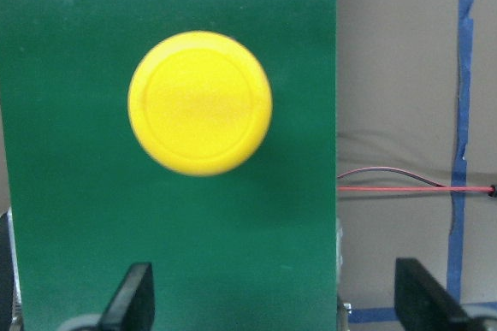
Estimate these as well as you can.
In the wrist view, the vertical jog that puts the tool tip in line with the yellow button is 6.8cm up.
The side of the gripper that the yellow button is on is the left.
